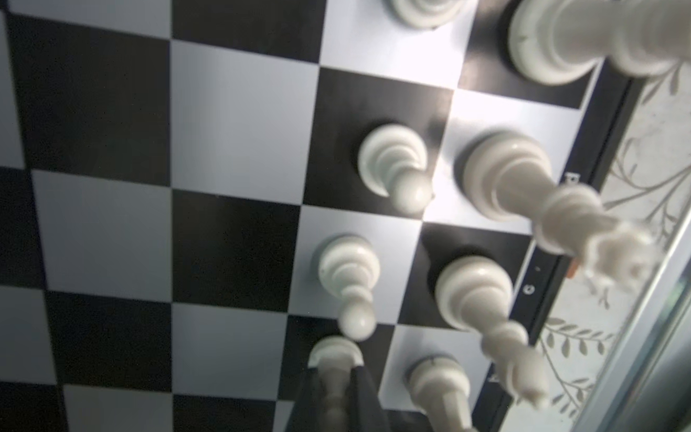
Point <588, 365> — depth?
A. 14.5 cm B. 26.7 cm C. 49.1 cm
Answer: A
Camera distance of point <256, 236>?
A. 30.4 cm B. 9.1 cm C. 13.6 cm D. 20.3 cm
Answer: B
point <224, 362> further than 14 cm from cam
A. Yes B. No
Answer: B
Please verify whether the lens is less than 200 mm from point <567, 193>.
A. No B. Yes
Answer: B
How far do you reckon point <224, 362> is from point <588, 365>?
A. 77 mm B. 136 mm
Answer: B
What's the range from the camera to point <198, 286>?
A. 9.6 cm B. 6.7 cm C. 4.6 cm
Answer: A
